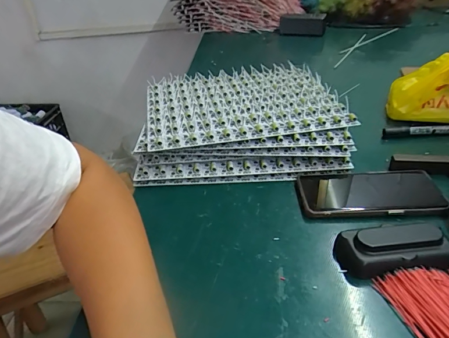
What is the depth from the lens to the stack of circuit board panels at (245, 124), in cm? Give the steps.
Edge pixels: (139, 132), (360, 122)
True size across the view ≈ 36.2 cm
Apparent size = √((360 − 139)² + (132 − 122)²) = 221 px
Focal length ≈ 350 px
Depth = focal length × true size ÷ apparent size = 350 × 36.2 ÷ 221 = 57.3 cm
